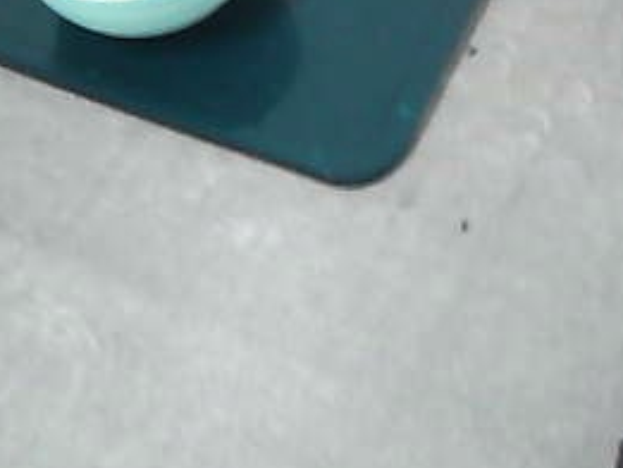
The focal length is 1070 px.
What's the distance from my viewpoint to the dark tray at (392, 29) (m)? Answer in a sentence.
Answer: The range from the camera to the dark tray at (392, 29) is 0.463 meters.
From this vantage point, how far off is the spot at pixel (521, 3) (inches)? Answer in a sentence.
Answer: The spot at pixel (521, 3) is at a depth of 18.5 inches.
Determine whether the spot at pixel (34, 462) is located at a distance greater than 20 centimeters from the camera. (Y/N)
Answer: Y
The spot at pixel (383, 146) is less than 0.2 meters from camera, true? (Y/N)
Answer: N
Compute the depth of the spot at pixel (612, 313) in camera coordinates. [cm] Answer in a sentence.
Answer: Looking through the camera, the spot at pixel (612, 313) is about 40.2 centimeters away.
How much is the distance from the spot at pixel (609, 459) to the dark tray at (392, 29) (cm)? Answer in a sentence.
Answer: The straight-line distance between the spot at pixel (609, 459) and the dark tray at (392, 29) is 19.6 centimeters.
